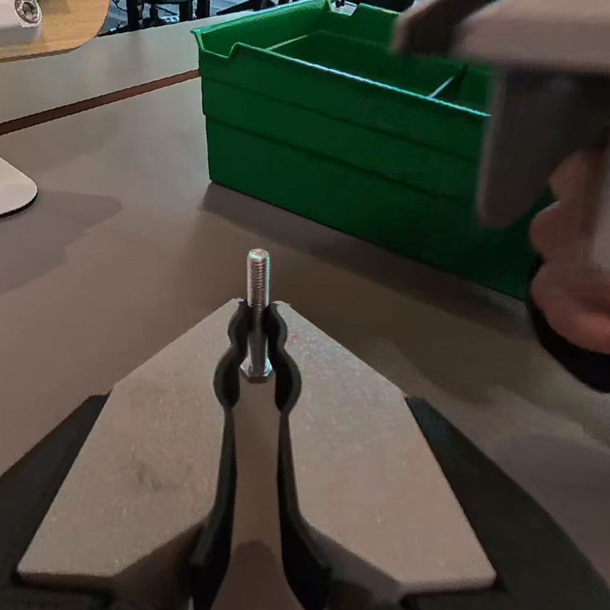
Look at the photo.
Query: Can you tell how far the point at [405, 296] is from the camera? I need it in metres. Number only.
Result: 0.32
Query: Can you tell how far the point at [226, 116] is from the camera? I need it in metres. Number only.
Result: 0.35
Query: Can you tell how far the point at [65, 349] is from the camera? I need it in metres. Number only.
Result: 0.23
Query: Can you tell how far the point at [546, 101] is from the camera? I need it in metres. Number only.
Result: 0.13
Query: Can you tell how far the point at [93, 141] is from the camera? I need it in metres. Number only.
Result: 0.41
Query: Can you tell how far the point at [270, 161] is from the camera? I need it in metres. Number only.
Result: 0.36
